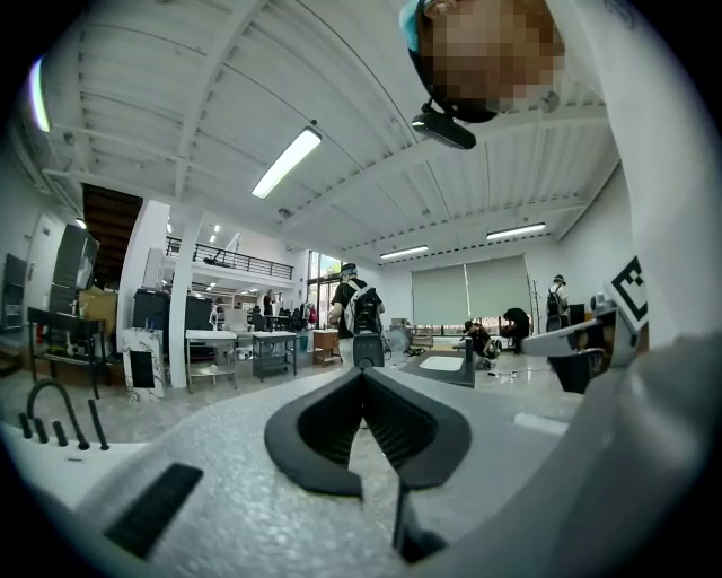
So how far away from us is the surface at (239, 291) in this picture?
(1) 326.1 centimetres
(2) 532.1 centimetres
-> (2)
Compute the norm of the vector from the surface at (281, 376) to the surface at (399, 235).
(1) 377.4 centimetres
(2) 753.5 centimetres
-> (1)
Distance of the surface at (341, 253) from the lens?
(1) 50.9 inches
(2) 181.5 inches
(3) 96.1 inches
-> (2)
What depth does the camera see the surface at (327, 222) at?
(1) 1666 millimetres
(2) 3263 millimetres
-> (2)
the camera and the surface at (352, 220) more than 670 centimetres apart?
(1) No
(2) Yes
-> (1)
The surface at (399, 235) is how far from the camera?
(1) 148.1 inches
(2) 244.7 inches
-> (1)
